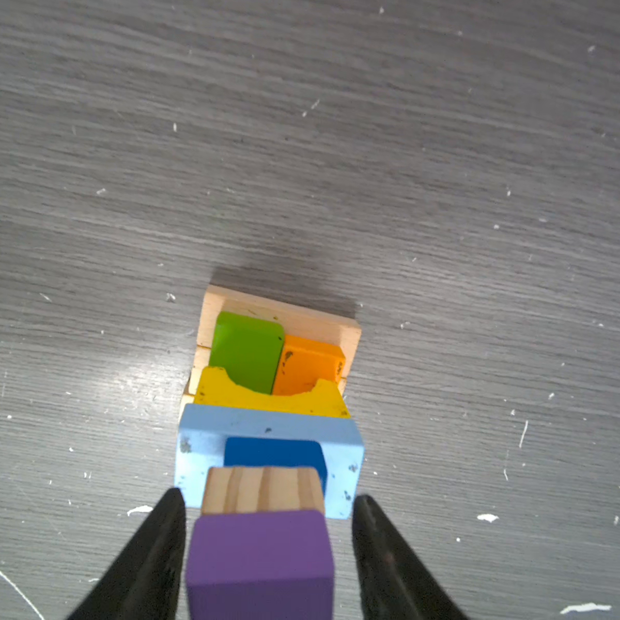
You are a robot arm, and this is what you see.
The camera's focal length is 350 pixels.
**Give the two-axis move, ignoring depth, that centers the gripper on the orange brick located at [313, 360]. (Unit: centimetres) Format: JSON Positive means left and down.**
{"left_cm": -2.0, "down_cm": -0.2}

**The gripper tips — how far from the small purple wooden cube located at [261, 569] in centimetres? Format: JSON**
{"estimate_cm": 2.8}

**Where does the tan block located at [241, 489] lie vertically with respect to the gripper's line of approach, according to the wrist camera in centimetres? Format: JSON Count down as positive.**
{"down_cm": -1.3}

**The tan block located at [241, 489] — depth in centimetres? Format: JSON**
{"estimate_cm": 8.6}

